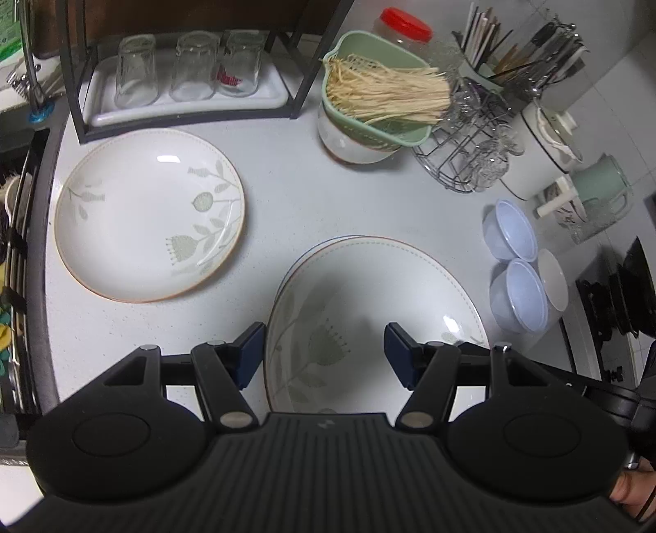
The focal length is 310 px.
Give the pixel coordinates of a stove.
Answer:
(597, 312)

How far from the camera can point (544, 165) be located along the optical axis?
0.483 m

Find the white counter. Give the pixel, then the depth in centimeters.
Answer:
(287, 197), 33.5 centimeters

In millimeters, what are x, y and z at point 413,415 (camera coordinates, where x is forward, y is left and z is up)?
(61, -19, -36)

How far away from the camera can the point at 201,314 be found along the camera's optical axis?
24.8cm

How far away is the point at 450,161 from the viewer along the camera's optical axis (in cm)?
50.1

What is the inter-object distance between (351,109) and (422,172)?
19.4 centimetres

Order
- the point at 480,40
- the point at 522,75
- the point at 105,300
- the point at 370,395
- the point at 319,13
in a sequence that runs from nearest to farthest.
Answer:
the point at 105,300 < the point at 370,395 < the point at 319,13 < the point at 480,40 < the point at 522,75

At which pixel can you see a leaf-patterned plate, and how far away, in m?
[152, 213], 0.263 m

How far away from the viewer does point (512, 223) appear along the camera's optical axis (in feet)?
1.595

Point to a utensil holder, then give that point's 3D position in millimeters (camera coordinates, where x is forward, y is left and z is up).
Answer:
(486, 79), at (477, -319, 353)

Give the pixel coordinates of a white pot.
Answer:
[550, 144]

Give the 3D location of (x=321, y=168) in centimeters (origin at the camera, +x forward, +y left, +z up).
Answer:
(37.3, 0.7, 10.9)

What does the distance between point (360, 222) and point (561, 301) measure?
418 millimetres

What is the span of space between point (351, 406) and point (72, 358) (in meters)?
0.254

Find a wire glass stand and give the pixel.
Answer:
[472,148]

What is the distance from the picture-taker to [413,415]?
0.061 meters

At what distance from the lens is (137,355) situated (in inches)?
3.20

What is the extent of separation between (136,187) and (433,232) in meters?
0.372

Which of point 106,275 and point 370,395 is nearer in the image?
point 106,275

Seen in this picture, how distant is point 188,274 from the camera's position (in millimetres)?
246

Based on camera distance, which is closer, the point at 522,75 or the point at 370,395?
the point at 370,395

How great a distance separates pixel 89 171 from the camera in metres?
0.225
